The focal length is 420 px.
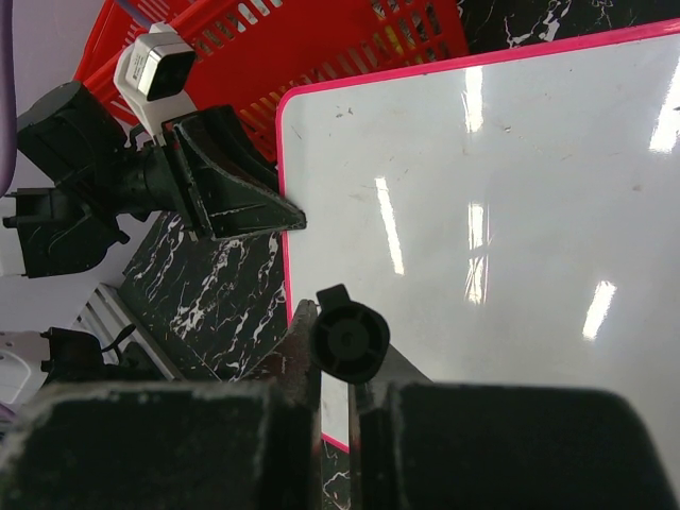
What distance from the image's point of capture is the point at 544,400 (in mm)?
36

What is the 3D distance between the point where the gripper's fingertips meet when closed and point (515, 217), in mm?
132

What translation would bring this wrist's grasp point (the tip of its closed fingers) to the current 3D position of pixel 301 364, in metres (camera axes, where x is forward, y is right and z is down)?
(-0.058, -0.008, 0.004)

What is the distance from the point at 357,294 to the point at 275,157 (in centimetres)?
35.9

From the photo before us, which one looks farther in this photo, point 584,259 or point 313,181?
point 313,181

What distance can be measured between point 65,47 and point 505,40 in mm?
613

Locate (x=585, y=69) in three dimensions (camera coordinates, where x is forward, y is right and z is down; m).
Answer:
(0.198, 0.116, -0.091)

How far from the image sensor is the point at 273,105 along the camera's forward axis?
509 millimetres

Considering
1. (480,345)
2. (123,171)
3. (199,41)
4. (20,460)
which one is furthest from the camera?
(199,41)

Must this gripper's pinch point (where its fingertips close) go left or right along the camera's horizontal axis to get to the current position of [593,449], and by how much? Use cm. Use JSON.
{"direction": "right", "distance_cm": 2.2}

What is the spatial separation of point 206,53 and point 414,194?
305 mm

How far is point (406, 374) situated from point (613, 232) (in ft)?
0.552

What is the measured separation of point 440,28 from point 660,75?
11.69 inches

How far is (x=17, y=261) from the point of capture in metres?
0.348

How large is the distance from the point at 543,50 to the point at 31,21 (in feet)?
2.245

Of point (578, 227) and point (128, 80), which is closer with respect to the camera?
point (578, 227)

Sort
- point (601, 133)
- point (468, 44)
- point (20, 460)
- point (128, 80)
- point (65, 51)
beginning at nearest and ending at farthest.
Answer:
1. point (20, 460)
2. point (601, 133)
3. point (128, 80)
4. point (468, 44)
5. point (65, 51)

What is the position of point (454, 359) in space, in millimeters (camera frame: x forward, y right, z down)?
(266, 70, 64)

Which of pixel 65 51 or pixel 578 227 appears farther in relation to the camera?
pixel 65 51

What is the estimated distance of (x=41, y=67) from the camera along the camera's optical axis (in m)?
0.596

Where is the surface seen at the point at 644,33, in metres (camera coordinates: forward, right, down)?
(0.179, 0.131, -0.099)

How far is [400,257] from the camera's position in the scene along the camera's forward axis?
28.2cm

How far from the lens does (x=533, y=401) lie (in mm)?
36

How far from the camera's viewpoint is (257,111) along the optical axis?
515 mm

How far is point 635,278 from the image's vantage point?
0.194 m

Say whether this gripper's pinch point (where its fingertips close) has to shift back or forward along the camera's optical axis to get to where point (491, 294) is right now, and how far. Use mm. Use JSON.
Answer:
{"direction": "forward", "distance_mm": 94}

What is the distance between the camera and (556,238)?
0.709 feet
